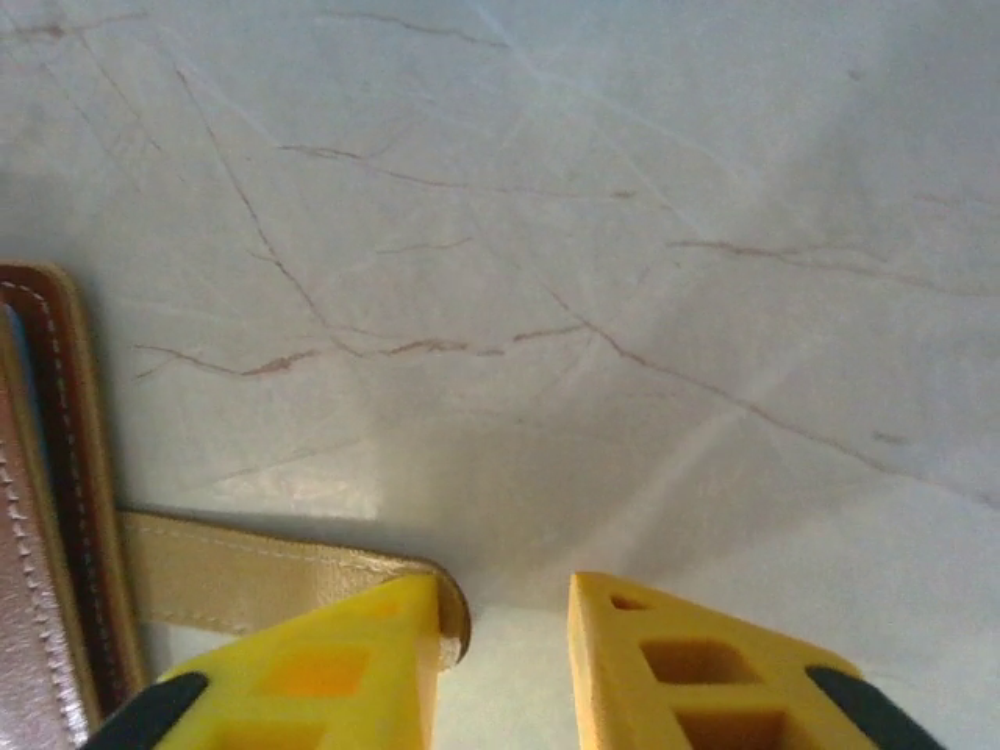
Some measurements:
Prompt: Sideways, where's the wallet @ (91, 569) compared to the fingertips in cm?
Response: Close to 7.0 centimeters left.

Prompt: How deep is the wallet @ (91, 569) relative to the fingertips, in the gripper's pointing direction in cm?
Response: It's 1.0 centimeters.

